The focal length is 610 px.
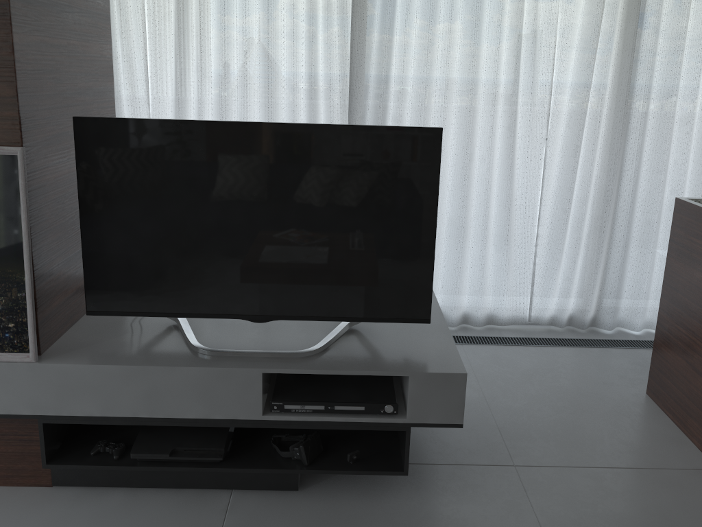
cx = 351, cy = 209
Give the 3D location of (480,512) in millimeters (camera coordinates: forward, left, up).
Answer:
(2083, -447, -1041)

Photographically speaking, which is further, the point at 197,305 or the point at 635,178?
the point at 635,178

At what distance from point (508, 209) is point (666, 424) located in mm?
1307

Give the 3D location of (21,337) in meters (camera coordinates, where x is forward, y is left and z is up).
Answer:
(1.97, 1.07, -0.42)

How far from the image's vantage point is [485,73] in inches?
131

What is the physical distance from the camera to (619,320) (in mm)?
3649

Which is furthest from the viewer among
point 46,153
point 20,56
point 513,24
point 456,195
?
point 456,195

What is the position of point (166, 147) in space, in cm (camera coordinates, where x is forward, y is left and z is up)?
(203, 62, 21)

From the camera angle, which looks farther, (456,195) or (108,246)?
(456,195)

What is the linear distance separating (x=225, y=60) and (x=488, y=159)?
5.04 feet

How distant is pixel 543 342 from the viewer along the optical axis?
11.3 ft

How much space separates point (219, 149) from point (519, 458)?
1658 mm

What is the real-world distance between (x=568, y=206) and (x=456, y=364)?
66.7 inches

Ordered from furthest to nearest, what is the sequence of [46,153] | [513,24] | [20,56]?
[513,24]
[46,153]
[20,56]

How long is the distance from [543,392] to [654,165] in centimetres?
147

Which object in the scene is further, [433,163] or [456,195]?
[456,195]

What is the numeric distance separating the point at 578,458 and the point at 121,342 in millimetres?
1806

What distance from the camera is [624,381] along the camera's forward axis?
3028 millimetres

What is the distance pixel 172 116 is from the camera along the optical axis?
338 cm

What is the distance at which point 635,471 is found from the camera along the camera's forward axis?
2.33 metres

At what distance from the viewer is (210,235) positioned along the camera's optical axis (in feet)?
6.89

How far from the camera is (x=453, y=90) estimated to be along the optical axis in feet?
11.0

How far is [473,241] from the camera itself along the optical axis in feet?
11.6
